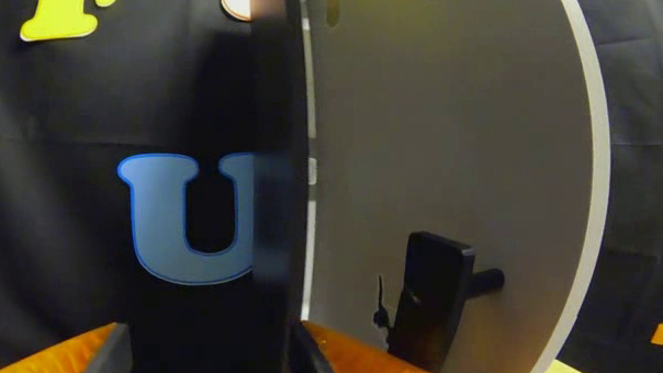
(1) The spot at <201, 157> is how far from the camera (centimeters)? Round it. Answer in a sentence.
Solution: The image puts the spot at <201, 157> at a depth of 63 cm.
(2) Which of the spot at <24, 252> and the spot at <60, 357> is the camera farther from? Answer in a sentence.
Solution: In terms of distance to the camera, between the spot at <24, 252> and the spot at <60, 357> the larger belongs to the spot at <24, 252>.
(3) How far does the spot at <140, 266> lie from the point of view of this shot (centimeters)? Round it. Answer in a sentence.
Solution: The estimated depth of the spot at <140, 266> from the camera is 60 cm.
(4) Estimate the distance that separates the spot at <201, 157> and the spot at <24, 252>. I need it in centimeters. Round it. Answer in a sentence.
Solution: The spot at <201, 157> and the spot at <24, 252> sit about 45 cm from each other.
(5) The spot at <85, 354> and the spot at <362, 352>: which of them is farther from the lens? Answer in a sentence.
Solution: Of the pair the spot at <85, 354> and the spot at <362, 352>, the one farther out is the spot at <362, 352>.
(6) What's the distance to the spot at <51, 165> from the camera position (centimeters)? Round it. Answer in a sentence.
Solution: Relative to the camera, the spot at <51, 165> sits at a depth of 51 cm.
